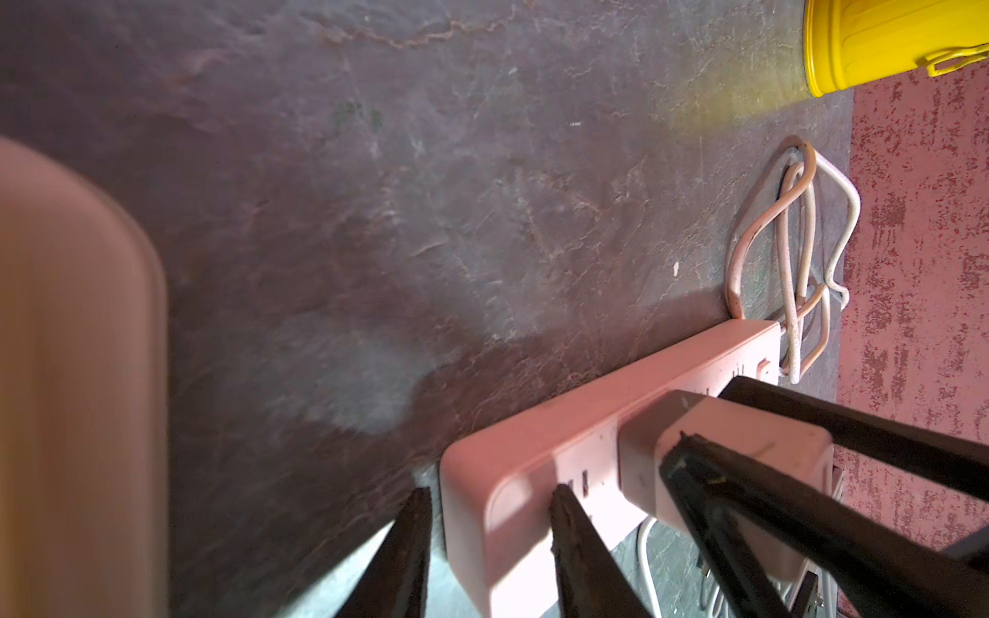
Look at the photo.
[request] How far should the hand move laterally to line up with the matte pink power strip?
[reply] right 0.7 inches
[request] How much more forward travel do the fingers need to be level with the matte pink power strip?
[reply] ~0.3 inches
